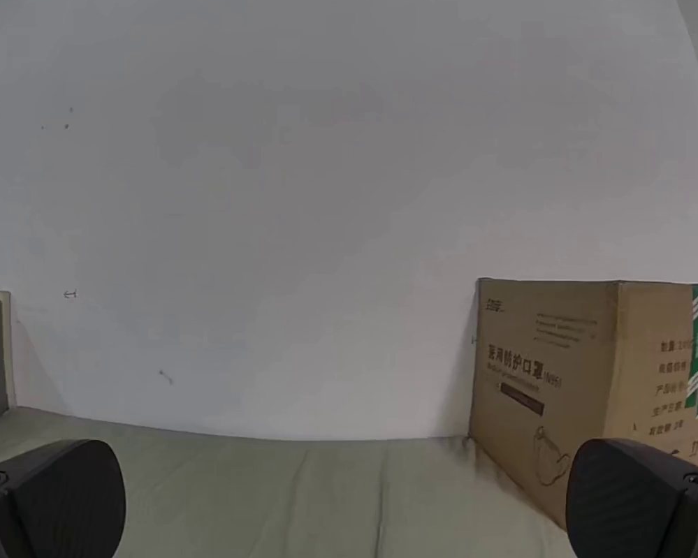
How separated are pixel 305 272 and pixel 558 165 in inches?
35.69

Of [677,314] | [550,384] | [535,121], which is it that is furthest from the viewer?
[535,121]

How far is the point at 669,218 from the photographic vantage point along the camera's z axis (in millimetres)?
1216

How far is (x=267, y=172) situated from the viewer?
110.1 centimetres

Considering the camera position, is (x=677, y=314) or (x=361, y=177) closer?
(x=677, y=314)

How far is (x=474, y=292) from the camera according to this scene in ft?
3.835

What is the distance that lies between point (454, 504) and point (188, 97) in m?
1.302

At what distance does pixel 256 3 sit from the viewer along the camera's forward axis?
1086 millimetres

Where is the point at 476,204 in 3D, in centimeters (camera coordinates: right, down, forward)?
(39.3, -22.5, 116.5)

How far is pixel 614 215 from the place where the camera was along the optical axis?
1202mm

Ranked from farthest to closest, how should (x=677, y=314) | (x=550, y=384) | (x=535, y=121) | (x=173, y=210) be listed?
1. (x=535, y=121)
2. (x=173, y=210)
3. (x=550, y=384)
4. (x=677, y=314)

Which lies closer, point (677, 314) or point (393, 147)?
point (677, 314)

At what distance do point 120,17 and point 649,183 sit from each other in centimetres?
203.5

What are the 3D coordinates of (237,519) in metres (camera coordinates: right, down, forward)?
(-0.210, 0.463, 0.653)

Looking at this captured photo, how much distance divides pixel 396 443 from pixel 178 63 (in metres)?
1.349

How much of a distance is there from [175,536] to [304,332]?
65.2cm

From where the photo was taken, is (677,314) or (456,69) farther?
(456,69)

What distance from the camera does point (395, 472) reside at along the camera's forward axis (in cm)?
90.7

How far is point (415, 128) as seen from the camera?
1.144 metres

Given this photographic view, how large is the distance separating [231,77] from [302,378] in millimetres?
935

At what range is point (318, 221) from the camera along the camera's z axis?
1.118 metres

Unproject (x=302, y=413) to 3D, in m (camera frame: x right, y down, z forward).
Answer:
(-0.133, 0.391, 1.111)

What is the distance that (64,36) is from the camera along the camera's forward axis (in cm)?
100.9
